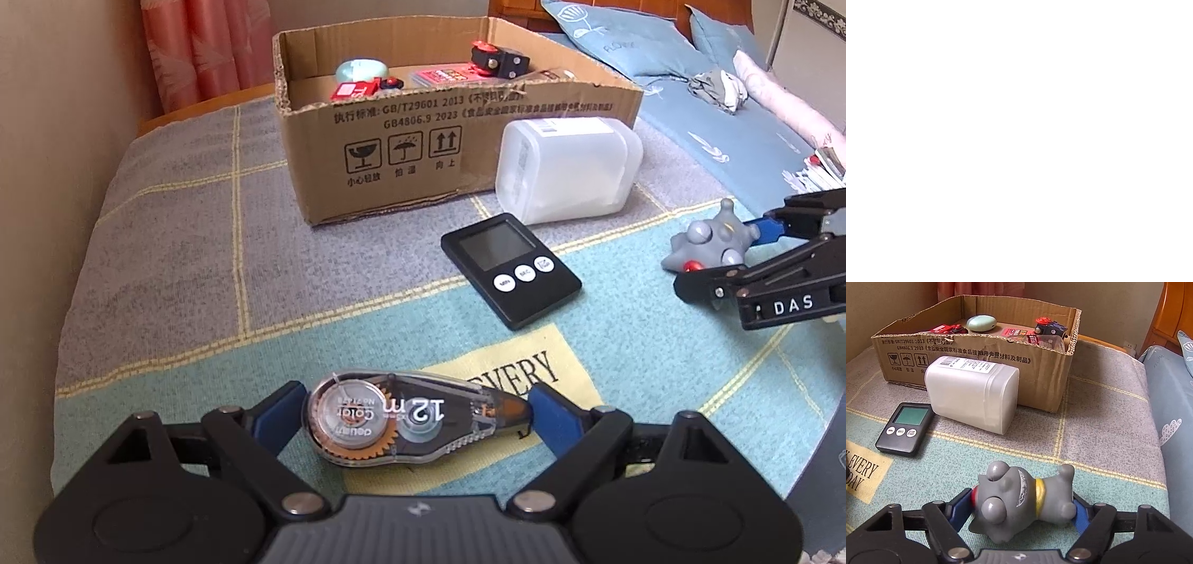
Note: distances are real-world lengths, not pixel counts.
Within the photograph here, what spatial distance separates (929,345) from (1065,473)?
0.621ft

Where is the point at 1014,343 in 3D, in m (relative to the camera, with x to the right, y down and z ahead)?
(-0.005, -0.073, 0.178)

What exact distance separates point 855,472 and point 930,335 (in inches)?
6.43

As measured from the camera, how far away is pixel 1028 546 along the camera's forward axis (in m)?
0.134

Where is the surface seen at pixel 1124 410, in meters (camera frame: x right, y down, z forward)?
(0.142, -0.019, 0.254)

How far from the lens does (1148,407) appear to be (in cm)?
26.9

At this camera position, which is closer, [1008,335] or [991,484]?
[991,484]

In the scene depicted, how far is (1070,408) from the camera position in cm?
24.2

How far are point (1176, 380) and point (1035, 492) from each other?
0.796 meters

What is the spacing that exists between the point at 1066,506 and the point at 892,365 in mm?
262

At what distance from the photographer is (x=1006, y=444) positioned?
0.651ft

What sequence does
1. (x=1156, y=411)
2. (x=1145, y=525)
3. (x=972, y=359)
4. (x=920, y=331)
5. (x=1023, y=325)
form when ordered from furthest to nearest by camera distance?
(x=1156, y=411), (x=1023, y=325), (x=920, y=331), (x=972, y=359), (x=1145, y=525)

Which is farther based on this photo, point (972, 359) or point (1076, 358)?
point (1076, 358)

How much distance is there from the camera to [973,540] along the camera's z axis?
13.1 cm

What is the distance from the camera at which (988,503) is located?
0.336 ft

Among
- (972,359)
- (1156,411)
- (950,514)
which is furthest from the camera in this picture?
(1156,411)

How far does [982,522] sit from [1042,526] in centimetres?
6.0

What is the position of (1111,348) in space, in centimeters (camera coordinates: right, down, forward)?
(19.9, -16.7, 39.8)

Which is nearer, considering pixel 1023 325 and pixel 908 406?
pixel 908 406

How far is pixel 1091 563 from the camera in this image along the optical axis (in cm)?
4.9

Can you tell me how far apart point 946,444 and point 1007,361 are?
0.100 metres

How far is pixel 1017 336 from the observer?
1.034 ft

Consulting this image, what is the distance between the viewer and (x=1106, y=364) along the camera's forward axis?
1.109 feet
